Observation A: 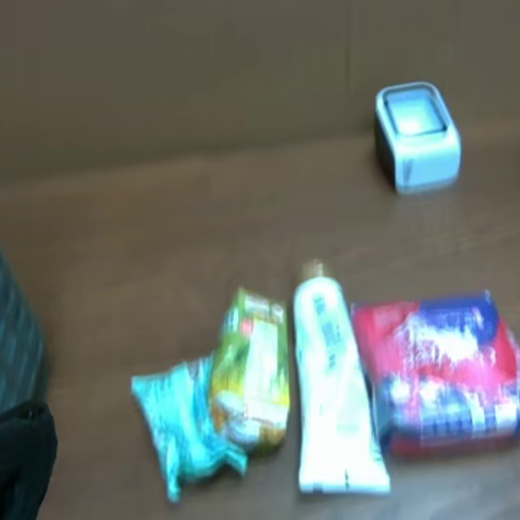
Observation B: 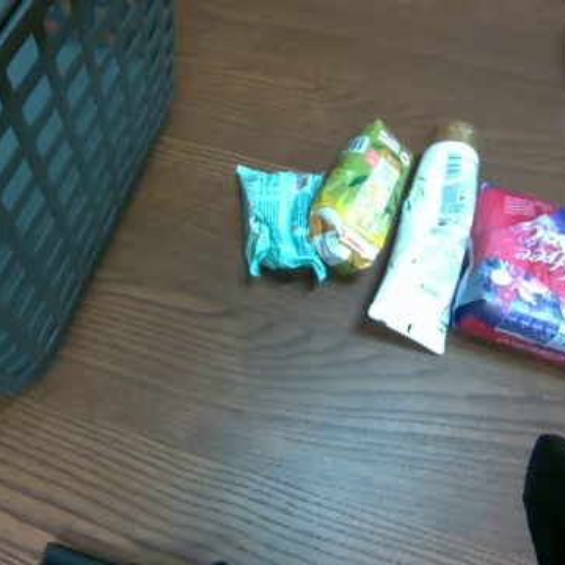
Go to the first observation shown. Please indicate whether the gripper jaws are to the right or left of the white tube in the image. left
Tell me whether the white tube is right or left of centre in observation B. right
